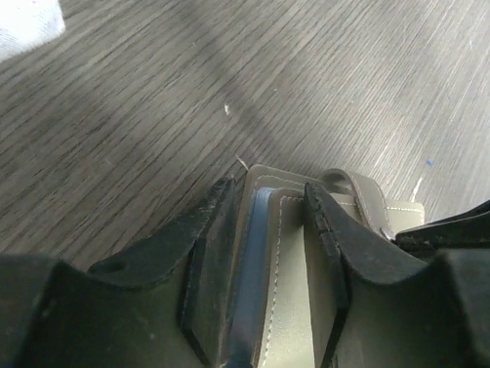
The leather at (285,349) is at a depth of 15 centimeters.
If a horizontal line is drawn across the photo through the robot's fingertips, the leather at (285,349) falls below it.
